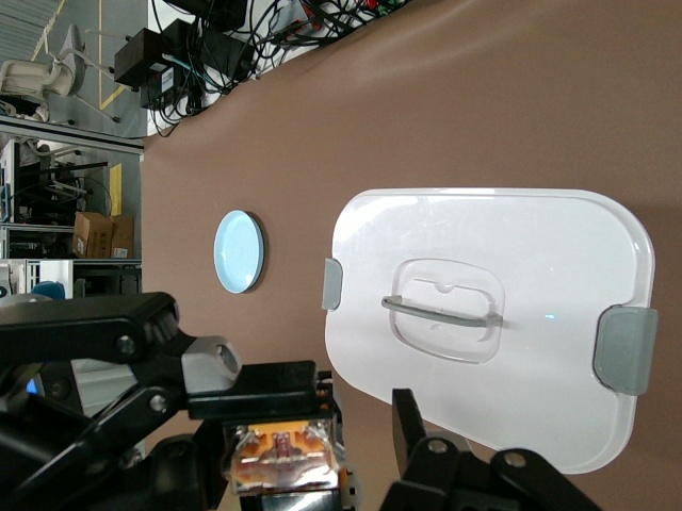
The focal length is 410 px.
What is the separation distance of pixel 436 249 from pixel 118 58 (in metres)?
1.217

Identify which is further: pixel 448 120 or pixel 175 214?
pixel 175 214

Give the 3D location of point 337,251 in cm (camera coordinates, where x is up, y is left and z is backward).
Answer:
(0.7, 0.8, -50.3)

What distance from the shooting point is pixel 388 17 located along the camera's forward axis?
651mm

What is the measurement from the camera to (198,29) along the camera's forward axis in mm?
1027

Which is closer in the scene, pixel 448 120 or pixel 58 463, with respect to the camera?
pixel 58 463

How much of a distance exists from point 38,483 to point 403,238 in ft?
1.190

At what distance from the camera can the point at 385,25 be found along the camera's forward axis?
2.153 ft

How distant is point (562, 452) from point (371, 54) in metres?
0.614

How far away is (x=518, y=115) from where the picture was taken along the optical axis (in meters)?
0.510

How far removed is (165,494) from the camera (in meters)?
0.090

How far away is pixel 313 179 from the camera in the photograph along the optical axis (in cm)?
76.8

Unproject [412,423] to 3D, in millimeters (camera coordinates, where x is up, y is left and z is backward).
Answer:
(-52, -22, -129)

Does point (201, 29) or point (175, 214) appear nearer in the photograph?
point (201, 29)

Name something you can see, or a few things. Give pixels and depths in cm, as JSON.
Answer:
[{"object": "orange switch", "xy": [282, 459], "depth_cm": 13.5}]

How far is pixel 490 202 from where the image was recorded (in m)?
0.376

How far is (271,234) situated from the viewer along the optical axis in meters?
0.859
